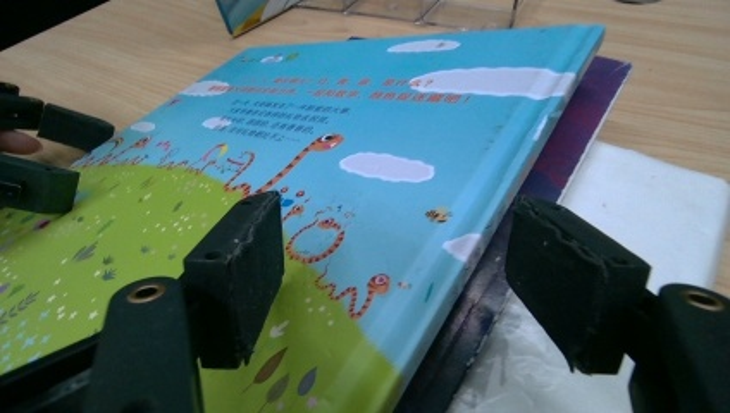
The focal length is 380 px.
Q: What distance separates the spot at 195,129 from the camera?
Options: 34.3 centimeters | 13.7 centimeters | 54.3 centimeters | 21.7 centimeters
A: 21.7 centimeters
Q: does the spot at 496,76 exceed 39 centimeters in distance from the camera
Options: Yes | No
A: No
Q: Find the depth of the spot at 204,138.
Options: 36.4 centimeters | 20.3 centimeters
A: 20.3 centimeters
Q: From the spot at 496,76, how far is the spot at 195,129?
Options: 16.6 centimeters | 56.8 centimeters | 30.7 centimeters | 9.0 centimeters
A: 16.6 centimeters
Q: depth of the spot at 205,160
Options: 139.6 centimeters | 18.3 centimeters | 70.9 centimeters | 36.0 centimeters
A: 18.3 centimeters
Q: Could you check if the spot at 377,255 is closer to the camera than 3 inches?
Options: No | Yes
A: No
